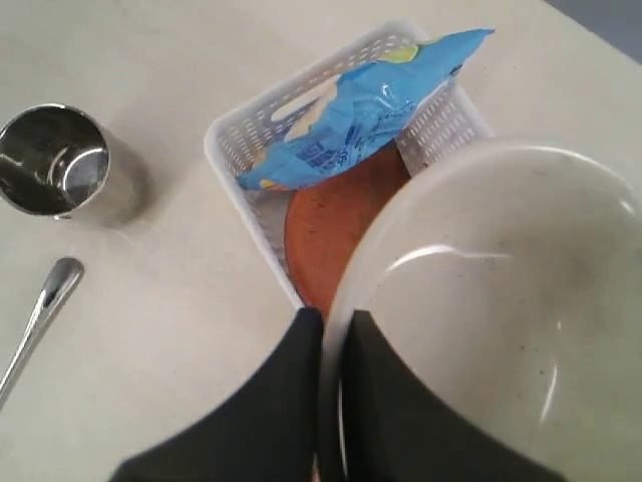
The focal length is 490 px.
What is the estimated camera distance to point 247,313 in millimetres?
357

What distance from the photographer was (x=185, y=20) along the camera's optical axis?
1.259 feet

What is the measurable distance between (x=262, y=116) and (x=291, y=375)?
0.813ft

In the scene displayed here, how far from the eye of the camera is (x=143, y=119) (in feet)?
1.22

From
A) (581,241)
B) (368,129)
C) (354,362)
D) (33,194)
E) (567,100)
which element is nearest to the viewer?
(354,362)

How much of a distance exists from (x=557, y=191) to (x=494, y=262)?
0.112 ft

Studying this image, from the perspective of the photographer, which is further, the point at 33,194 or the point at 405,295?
the point at 33,194

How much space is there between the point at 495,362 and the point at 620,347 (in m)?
0.04

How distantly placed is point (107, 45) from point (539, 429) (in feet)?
1.23

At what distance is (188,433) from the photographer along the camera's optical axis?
0.213 ft

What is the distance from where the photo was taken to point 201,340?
1.160 feet

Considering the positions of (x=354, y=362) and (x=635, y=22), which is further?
(x=635, y=22)

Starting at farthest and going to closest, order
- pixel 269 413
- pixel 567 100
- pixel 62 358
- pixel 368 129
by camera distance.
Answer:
1. pixel 567 100
2. pixel 62 358
3. pixel 368 129
4. pixel 269 413

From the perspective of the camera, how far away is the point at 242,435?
6.4cm

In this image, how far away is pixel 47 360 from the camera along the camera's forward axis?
1.135 ft

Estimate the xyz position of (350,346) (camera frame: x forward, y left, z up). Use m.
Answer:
(0.098, -0.006, -0.025)

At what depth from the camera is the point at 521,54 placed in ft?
1.28

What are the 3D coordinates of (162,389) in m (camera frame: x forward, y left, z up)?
(0.348, 0.111, -0.117)

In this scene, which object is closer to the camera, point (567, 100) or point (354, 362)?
point (354, 362)

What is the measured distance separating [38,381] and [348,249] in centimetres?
23.2

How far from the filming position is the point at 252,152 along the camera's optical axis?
346mm

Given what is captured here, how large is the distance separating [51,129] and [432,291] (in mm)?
258

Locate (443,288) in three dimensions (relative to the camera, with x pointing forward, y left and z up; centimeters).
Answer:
(16.1, -4.0, -2.2)
